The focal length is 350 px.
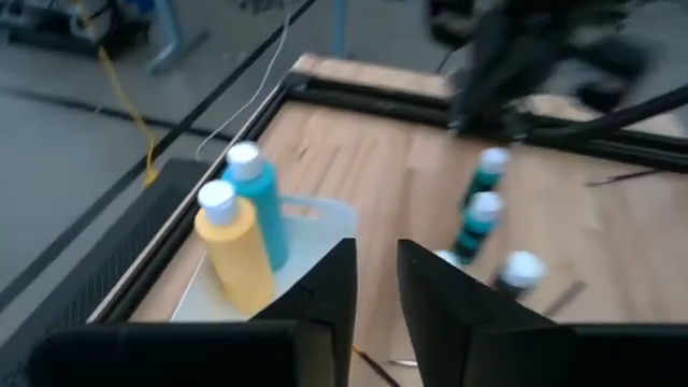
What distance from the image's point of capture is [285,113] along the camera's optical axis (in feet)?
2.072

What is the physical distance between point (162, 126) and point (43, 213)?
716mm

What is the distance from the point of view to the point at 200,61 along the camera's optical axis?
2.492 meters

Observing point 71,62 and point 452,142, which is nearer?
point 452,142

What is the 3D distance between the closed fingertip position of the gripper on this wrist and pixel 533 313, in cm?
5.3

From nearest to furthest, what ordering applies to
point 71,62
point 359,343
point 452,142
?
point 359,343 < point 452,142 < point 71,62

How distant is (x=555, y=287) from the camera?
0.408m

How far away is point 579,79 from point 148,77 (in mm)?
2636

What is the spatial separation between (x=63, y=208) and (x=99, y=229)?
24.2 centimetres

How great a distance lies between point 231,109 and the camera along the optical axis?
83.16 inches

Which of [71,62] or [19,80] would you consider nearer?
[19,80]

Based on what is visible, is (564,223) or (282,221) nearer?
(282,221)

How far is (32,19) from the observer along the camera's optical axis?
2.403 meters

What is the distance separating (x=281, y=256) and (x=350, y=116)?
0.329 m

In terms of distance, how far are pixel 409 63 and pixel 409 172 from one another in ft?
7.366

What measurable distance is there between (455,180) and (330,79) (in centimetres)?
32.5

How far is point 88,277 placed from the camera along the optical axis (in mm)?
563

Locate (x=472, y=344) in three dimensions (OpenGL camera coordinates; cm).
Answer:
(2.1, -2.4, -5.7)

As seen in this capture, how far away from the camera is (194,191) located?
0.473 meters

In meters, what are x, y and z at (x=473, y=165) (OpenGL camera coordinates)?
(0.201, 0.050, -0.552)

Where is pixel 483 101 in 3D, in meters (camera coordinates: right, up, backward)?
(0.110, 0.077, -0.281)

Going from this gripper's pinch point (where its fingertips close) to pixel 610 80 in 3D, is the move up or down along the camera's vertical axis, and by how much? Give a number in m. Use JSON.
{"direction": "up", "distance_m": 0.108}

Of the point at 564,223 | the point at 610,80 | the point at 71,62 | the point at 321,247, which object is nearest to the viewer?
the point at 610,80

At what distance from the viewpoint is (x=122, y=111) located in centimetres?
205.9

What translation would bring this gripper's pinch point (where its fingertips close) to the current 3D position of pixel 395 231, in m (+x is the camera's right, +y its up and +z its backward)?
(0.053, -0.027, -0.349)

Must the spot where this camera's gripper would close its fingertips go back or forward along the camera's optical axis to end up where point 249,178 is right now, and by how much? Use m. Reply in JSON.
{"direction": "forward", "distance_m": 0.198}

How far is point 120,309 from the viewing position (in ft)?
1.185
